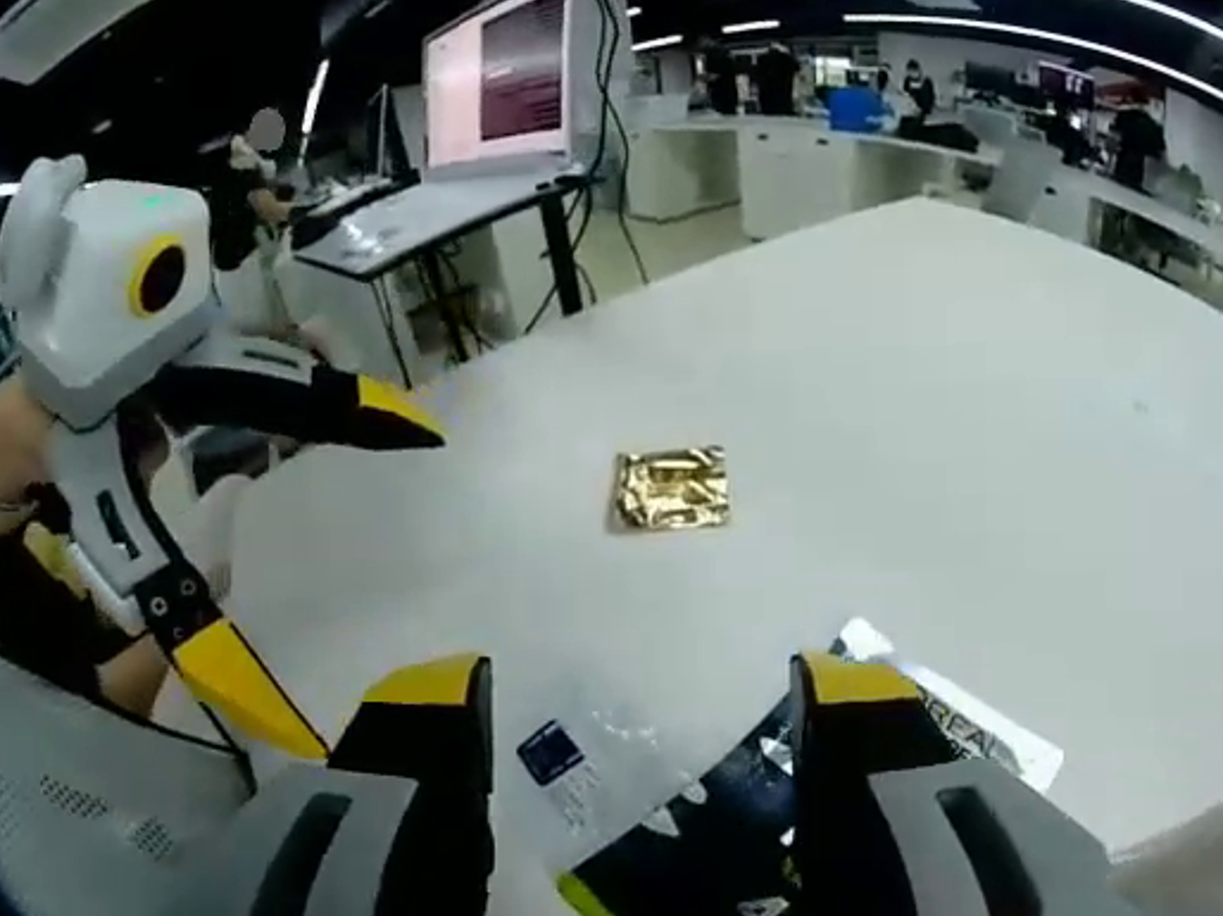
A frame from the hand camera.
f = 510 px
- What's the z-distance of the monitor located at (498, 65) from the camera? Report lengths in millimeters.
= 465
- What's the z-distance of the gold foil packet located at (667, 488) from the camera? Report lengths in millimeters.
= 279
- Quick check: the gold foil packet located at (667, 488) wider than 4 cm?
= Yep.
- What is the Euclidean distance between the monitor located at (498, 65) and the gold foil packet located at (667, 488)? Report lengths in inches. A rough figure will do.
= 21
